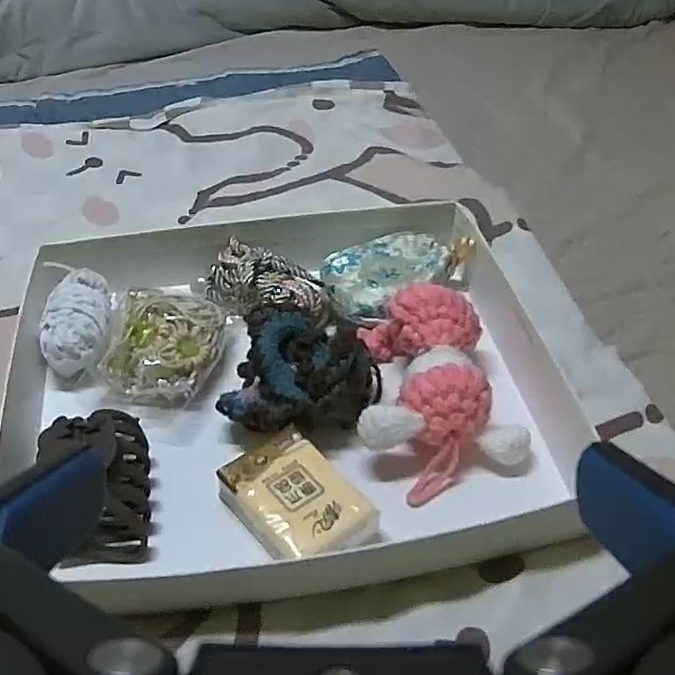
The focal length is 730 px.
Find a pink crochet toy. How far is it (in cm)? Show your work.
Position in the image: (442, 395)
Endpoints: (358, 419), (480, 367)
Size in the image = √((480 - 358)² + (419 - 367)²) = 133 px
Actual size ≈ 7.4 cm
Depth = focal length · actual size / size in the image = 730 · 7.4 / 133 = 40.6 cm
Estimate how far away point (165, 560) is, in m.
0.356
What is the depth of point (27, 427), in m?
0.401
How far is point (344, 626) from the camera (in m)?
0.334
